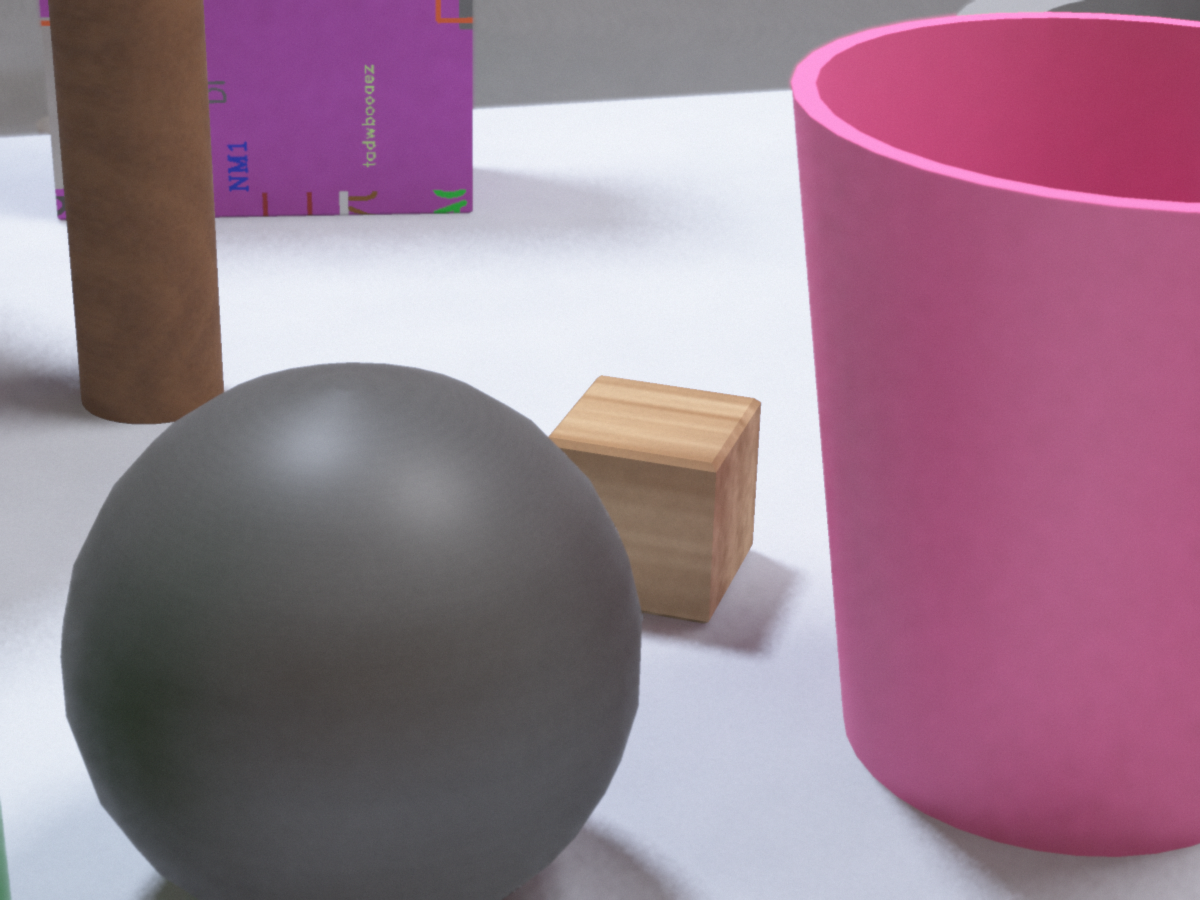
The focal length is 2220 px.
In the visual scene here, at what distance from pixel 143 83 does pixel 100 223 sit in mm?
26

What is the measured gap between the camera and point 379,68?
480 mm

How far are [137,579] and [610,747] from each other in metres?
0.055

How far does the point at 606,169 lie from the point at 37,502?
204mm

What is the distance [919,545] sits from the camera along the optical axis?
268 mm

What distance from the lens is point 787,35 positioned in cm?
307.4

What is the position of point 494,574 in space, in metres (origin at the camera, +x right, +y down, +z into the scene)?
(-0.011, 0.013, 0.231)

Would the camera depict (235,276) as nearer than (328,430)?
No

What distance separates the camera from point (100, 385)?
391mm

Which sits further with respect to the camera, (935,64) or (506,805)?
(935,64)

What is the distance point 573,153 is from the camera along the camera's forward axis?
0.539 metres

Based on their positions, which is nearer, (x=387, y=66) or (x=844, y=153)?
(x=844, y=153)

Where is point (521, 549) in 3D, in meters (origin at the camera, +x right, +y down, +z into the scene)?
(-0.008, 0.011, 0.235)

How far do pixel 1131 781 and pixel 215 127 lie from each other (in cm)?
27.8

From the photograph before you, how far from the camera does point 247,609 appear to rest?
0.226m

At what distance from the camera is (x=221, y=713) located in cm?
22.6

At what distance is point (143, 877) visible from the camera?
0.273 metres

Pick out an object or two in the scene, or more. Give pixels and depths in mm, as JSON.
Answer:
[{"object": "cube", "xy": [671, 484], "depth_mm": 323}]
